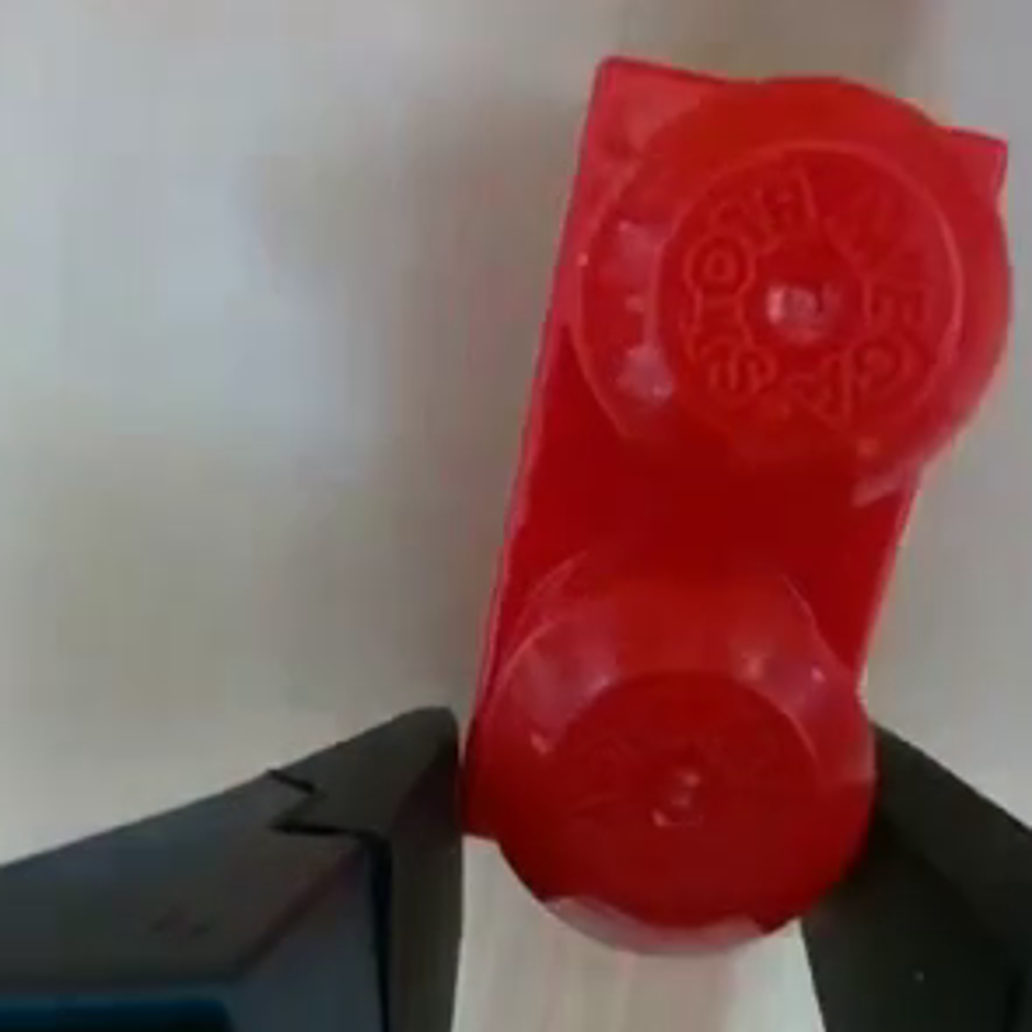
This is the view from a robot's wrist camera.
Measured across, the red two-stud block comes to 30 mm.
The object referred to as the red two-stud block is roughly 61 mm long.
